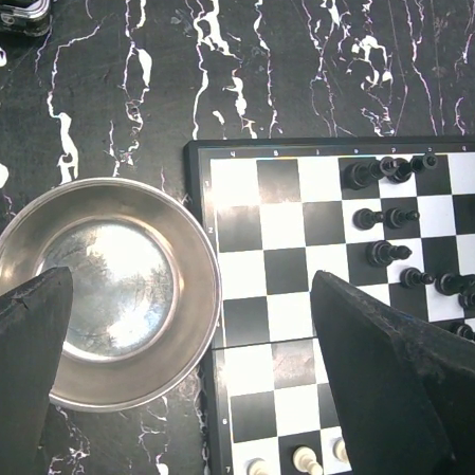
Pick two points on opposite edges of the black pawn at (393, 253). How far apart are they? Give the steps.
Physical size ≈ 3.2 cm
Edges: (366, 253), (410, 253)
Apparent size = 410 − 366 = 44 px
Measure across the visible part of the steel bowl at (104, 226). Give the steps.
Physical size ≈ 13.8 cm
Edges: (46, 193), (174, 386)
Apparent size = √((174 − 46)² + (386 − 193)²) = 232 px
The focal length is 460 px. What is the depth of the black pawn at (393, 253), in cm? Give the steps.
Distance = focal length × physical size ÷ apparent size = 460 × 3.2 ÷ 44 = 33.5 cm
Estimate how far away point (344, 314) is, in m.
0.118
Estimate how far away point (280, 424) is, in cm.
31.3
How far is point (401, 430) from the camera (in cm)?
8.5
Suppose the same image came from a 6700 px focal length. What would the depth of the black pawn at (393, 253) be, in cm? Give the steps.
Distance = focal length × physical size ÷ apparent size = 6700 × 3.2 ÷ 44 = 487.3 cm
